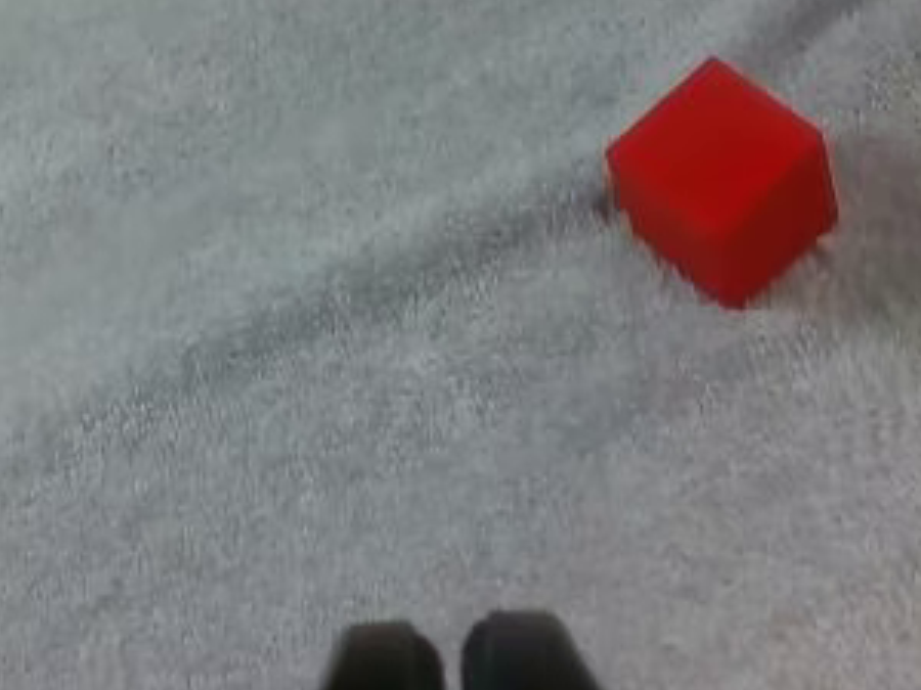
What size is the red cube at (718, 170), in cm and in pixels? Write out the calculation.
Real span: about 5.2 cm
Endpoints: (660, 106), (797, 258)
Apparent span = sqrt((797 - 660)^2 + (258 - 106)^2) = 205 px
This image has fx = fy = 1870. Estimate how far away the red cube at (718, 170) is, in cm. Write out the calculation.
Depth = focal length * real span / apparent span = 1870 * 5.2 / 205 = 47.4 cm
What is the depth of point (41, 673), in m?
0.483
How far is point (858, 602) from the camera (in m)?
0.424
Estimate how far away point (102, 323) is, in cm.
53.9
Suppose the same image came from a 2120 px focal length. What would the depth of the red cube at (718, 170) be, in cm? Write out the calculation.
Depth = focal length * real span / apparent span = 2120 * 5.2 / 205 = 53.8 cm
